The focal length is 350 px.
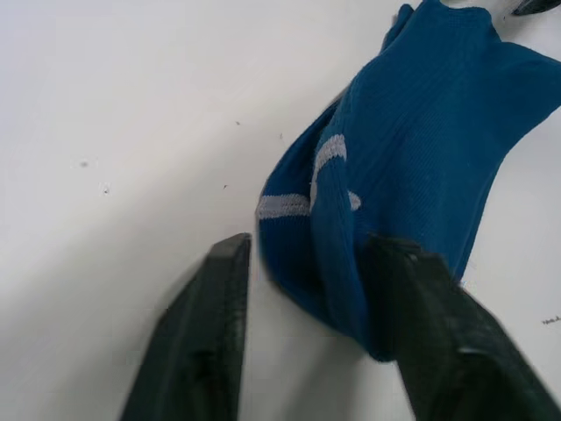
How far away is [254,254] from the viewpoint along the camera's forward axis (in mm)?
112

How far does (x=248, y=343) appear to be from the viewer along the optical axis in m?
0.097

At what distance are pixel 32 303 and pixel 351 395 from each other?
0.090m

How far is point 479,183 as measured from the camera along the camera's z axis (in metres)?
0.129

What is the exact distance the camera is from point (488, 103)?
152 mm

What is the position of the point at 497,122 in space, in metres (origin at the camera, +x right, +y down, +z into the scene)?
(0.093, -0.037, 0.149)

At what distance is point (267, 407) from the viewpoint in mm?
91

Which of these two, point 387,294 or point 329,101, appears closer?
point 387,294

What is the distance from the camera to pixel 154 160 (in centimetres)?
12.1

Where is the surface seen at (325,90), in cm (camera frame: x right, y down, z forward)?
(2.0, -5.4, 15.9)

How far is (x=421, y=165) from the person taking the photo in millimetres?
112

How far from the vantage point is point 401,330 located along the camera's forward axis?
0.240 feet

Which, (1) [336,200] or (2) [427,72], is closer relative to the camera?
(1) [336,200]

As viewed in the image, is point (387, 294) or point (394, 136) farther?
point (394, 136)

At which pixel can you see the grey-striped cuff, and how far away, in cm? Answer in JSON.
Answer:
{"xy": [316, 175], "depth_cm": 9.8}

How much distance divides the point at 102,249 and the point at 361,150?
8.5 centimetres

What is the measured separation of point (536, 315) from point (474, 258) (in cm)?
2.8

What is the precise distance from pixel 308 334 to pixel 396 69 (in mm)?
106
